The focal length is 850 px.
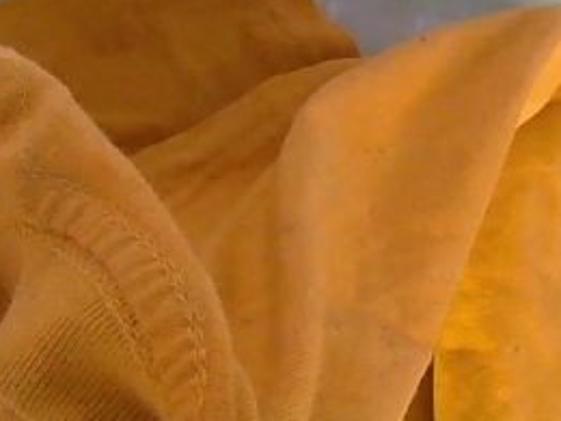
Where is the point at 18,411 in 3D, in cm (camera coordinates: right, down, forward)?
(-3.4, 2.6, 10.7)

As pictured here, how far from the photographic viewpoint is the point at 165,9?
0.30 m

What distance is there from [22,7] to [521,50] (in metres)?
0.17

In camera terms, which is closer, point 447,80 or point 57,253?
point 57,253

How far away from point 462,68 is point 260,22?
0.244ft

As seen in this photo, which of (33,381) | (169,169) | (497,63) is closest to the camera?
(33,381)

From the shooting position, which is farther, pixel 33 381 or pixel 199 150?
pixel 199 150

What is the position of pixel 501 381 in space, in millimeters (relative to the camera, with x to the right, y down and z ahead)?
(74, 57, 296)

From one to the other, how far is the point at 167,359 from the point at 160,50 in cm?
21.6

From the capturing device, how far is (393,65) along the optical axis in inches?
11.09

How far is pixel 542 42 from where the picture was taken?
313 mm

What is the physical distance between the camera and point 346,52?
1.067 ft

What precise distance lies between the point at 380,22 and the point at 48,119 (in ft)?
0.85

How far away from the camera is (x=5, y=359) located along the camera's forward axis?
0.11 metres

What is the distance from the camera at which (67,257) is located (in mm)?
105

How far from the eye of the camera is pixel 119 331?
3.91 inches

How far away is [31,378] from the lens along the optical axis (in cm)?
10.4

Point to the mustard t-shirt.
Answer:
(404, 240)
